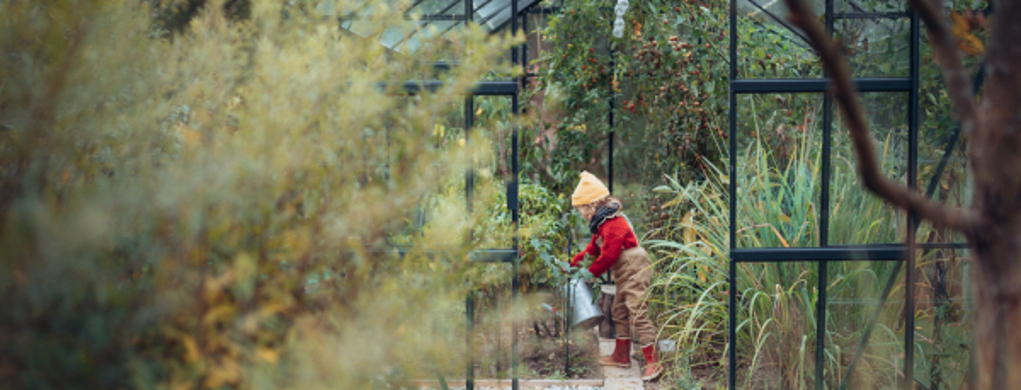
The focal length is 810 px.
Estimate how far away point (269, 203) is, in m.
1.448
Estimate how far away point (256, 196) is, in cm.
144.4
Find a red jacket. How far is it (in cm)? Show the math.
Pixel: (610, 246)
Edges: (572, 266), (630, 225)
Size in the image = sqrt((630 - 572)**2 + (266 - 225)**2) = 71 px
True size ~ 33.5 cm
Depth = focal length * true size / size in the image = 810 * 33.5 / 71 = 382.2 cm
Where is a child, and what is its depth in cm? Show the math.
Pixel: (623, 269)
Edges: (591, 174), (649, 378)
Size in the image = sqrt((649 - 591)**2 + (378 - 174)**2) = 212 px
True size ~ 101.3 cm
Depth = focal length * true size / size in the image = 810 * 101.3 / 212 = 387.0 cm
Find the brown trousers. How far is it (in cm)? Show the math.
Pixel: (632, 295)
Edges: (632, 249), (642, 344)
Size in the image = sqrt((642 - 632)**2 + (344 - 249)**2) = 96 px
True size ~ 45.7 cm
Depth = focal length * true size / size in the image = 810 * 45.7 / 96 = 385.6 cm
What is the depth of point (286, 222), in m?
1.466
